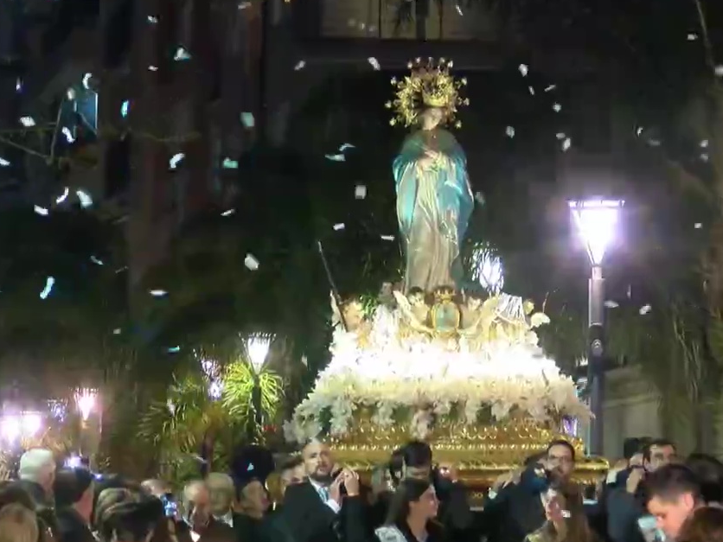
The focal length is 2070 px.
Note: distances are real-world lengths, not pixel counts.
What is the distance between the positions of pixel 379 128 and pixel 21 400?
886cm

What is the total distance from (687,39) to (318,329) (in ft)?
40.8

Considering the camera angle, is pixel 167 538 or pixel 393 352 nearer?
pixel 167 538

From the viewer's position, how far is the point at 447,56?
47.1m

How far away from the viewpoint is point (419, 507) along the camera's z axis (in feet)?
35.7

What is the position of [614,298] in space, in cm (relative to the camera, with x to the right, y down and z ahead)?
(357, 39, 2922)

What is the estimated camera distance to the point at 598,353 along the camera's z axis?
18416mm

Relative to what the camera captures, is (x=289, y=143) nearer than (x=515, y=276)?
No

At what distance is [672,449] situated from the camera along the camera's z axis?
1358 cm

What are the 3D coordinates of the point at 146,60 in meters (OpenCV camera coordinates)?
(-5.12, -5.03, 49.38)

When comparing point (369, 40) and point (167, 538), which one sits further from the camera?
point (369, 40)

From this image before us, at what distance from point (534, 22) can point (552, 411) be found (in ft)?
25.5

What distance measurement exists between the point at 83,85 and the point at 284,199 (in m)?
12.3

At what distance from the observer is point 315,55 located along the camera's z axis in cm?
4916

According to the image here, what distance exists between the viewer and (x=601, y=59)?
25.6 meters

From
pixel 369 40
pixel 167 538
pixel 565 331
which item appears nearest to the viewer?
pixel 167 538

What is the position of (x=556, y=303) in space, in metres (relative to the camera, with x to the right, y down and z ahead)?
(2.89, 0.49, 30.70)

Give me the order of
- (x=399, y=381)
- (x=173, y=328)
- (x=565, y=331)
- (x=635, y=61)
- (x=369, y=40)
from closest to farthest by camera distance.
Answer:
(x=399, y=381) → (x=635, y=61) → (x=565, y=331) → (x=173, y=328) → (x=369, y=40)

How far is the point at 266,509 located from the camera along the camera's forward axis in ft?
40.6

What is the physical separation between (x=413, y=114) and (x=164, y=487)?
9848mm

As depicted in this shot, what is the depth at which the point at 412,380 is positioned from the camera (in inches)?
772

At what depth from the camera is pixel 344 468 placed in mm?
13273

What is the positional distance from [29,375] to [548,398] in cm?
2044
